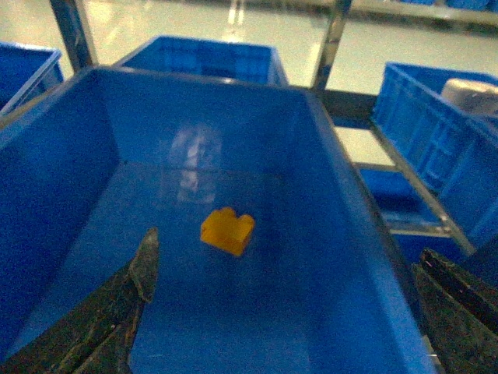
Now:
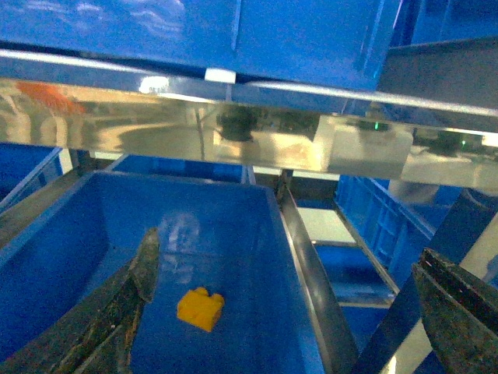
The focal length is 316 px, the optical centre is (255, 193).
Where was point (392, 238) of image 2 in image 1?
[448, 158]
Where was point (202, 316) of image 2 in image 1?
[230, 239]
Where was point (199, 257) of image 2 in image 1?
[223, 175]
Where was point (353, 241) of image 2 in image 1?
[391, 163]
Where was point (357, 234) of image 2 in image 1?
[398, 156]
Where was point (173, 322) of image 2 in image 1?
[197, 245]
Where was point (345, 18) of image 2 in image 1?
out of view
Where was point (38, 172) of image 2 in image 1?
[38, 79]
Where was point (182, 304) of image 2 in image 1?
[206, 225]
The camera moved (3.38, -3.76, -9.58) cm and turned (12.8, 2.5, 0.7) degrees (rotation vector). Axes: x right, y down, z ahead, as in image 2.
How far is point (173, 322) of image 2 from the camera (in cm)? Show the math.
In image 1: (197, 245)
Lens distortion: small
Corrected for the turn = (197, 245) rotated by (-12.8, -2.5, -0.7) degrees = (179, 323)
Disparity in x = 179 − 173 = 6 px, too small to triangulate
Depth ≈ 51.2 cm
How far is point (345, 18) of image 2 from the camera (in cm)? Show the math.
In image 1: out of view, so can't triangulate
Depth ≈ 22.4 cm
